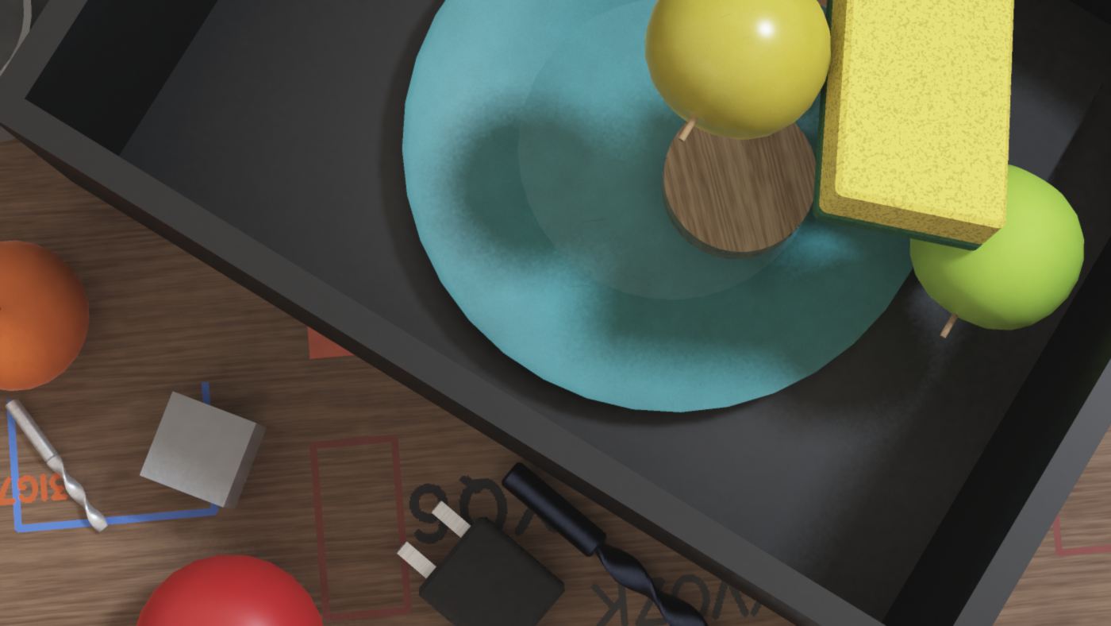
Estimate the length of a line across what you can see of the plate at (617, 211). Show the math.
Actual size ≈ 21.2 cm
Opposite edges: (427, 33), (797, 380)
Size in the image = sqrt((797 - 427)^2 + (380 - 33)^2) = 507 px
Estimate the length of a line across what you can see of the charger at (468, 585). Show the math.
Actual size ≈ 4.2 cm
Opposite edges: (442, 616), (510, 537)
Size in the image = sqrt((510 - 442)^2 + (616 - 537)^2) = 104 px
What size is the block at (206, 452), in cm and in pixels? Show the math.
Actual size ≈ 4.2 cm
Opposite edges: (156, 433), (250, 469)
Size in the image = sqrt((250 - 156)^2 + (469 - 433)^2) = 101 px
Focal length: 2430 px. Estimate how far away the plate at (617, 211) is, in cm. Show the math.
Distance = focal length * actual size / size in the image = 2430 * 21.2 / 507 = 101.6 cm
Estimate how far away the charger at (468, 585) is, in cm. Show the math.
Distance = focal length * actual size / size in the image = 2430 * 4.2 / 104 = 98.1 cm
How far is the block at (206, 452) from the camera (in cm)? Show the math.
Distance = focal length * actual size / size in the image = 2430 * 4.2 / 101 = 101.0 cm
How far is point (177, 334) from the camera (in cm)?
102.8
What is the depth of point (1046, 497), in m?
0.85
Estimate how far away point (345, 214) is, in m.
1.03
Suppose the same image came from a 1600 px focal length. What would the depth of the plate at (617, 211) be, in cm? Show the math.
Distance = focal length * actual size / size in the image = 1600 * 21.2 / 507 = 66.9 cm
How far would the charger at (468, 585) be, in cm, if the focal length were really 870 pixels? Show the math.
Distance = focal length * actual size / size in the image = 870 * 4.2 / 104 = 35.1 cm
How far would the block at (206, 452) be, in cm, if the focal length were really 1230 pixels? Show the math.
Distance = focal length * actual size / size in the image = 1230 * 4.2 / 101 = 51.1 cm
